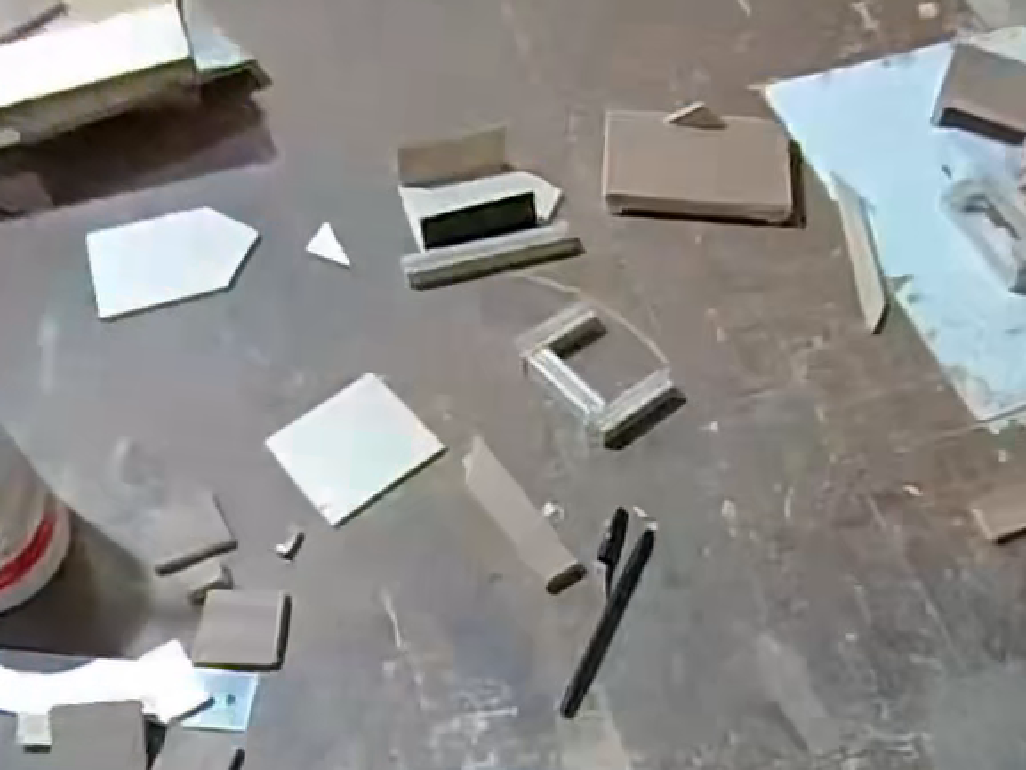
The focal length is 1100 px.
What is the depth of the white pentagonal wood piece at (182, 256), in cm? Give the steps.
Opposite edges: (89, 275), (258, 237)
Actual span ≈ 13.3 cm
Span in the image = √((258 - 89)² + (275 - 237)²) = 173 px
Depth = focal length · actual span / span in the image = 1100 · 13.3 / 173 = 84.6 cm
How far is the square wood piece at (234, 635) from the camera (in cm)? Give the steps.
Opposite edges: (196, 629), (288, 629)
Actual span ≈ 5.8 cm
Span in the image = 288 - 196 = 92 px
Depth = focal length · actual span / span in the image = 1100 · 5.8 / 92 = 69.3 cm
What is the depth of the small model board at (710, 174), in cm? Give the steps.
Opposite edges: (602, 159), (795, 173)
Actual span ≈ 15.6 cm
Span in the image = √((795 - 602)² + (173 - 159)²) = 194 px
Depth = focal length · actual span / span in the image = 1100 · 15.6 / 194 = 88.5 cm
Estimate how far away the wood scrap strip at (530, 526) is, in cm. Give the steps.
Opposite edges: (466, 450), (570, 585)
Actual span ≈ 11.4 cm
Span in the image = √((570 - 466)² + (585 - 450)²) = 170 px
Depth = focal length · actual span / span in the image = 1100 · 11.4 / 170 = 73.8 cm
